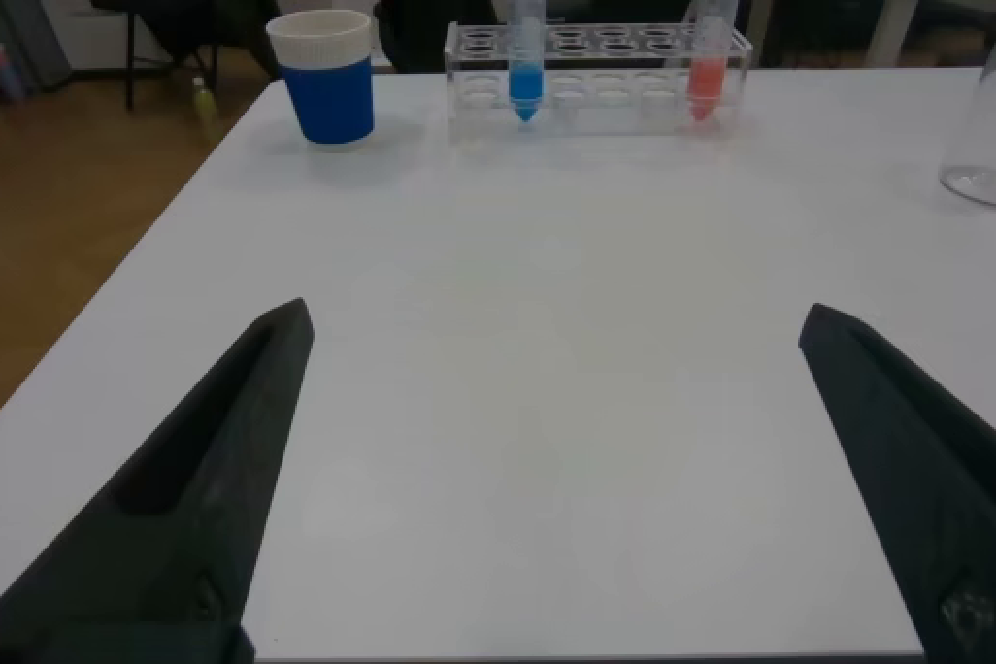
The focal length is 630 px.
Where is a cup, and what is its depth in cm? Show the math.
Position in the image: (321, 37)
Opposite edges: (286, 80), (369, 74)
Size in pixels = √((369 - 286)² + (80 - 74)²) = 83 px
Real size ≈ 6.2 cm
Distance from the camera = focal length · real size / size in pixels = 630 · 6.2 / 83 = 47.1 cm
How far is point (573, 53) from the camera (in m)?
0.503
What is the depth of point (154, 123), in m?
2.367
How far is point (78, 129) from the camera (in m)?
2.330
